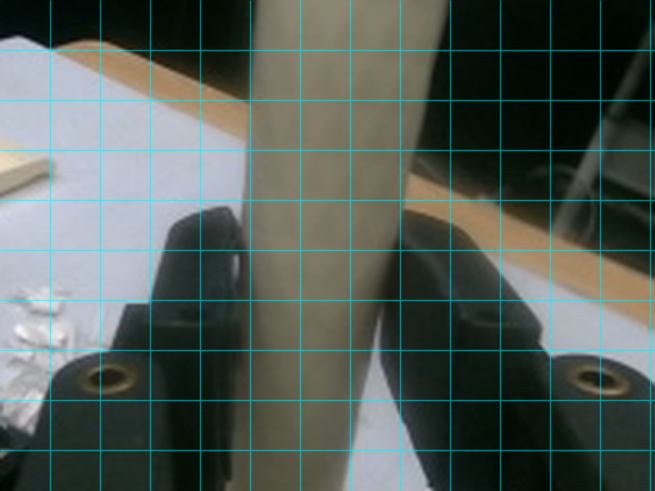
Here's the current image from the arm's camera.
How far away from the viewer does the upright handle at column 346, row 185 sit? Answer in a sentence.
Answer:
Looking through the camera, the upright handle at column 346, row 185 is about 3.4 inches away.
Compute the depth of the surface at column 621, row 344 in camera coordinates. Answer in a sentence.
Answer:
From where the picture was taken, the surface at column 621, row 344 is about 17.3 inches away.
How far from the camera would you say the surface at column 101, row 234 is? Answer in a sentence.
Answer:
The surface at column 101, row 234 appears at a camera distance of 16.7 inches.
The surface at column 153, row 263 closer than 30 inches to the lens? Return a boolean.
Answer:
True
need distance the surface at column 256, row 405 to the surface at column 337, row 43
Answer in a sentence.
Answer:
The estimated distance from the surface at column 337, row 43 to the surface at column 256, row 405 is 1.9 inches.
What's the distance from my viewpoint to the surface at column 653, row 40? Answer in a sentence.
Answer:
Relative to the camera, the surface at column 653, row 40 sits at a depth of 60.1 inches.
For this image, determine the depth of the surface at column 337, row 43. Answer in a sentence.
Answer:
Seen from the camera, the surface at column 337, row 43 lies at a depth of 3.1 inches.
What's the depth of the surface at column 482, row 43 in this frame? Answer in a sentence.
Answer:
The z-distance from the camera to the surface at column 482, row 43 is 73.2 inches.
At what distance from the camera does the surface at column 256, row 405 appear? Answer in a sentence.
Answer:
The surface at column 256, row 405 sits 3.8 inches from the camera.
